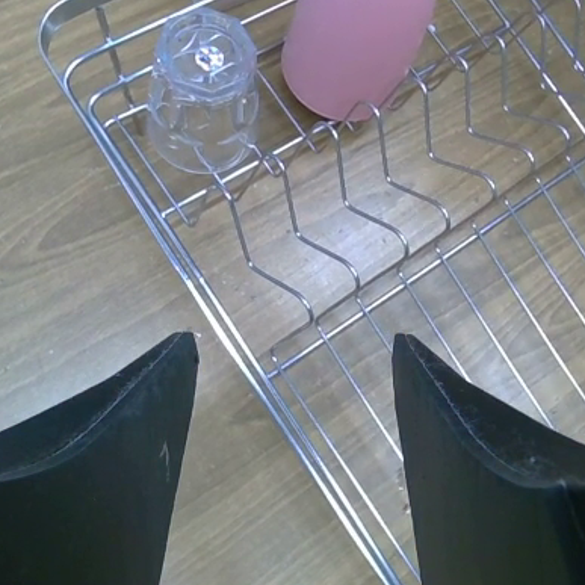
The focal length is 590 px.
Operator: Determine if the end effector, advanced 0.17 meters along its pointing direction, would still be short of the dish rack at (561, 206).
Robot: Yes
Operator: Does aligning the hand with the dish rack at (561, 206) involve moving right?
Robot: Yes
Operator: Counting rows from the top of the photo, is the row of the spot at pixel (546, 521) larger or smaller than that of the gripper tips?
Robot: The row number is larger for the spot at pixel (546, 521).
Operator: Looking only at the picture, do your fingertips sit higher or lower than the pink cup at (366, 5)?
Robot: The fingertips are lower in the picture.
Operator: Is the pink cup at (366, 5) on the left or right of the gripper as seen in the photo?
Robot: The lateral correction needed for the pink cup at (366, 5) is to the right.
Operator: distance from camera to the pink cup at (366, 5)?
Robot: The picture puts the pink cup at (366, 5) at a depth of 0.280 meters.
